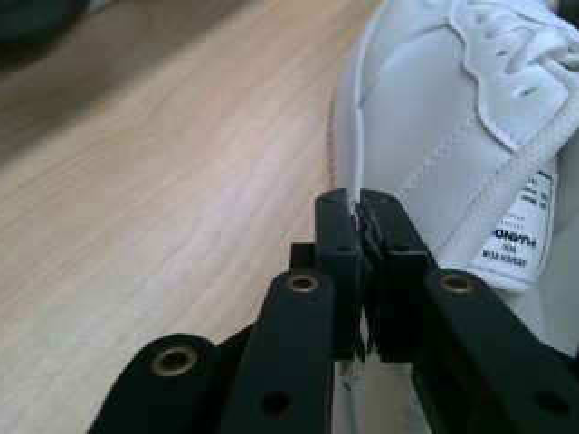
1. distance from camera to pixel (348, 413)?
13.2 centimetres
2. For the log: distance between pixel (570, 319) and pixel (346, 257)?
9.8 centimetres
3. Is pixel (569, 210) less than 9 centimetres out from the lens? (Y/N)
N
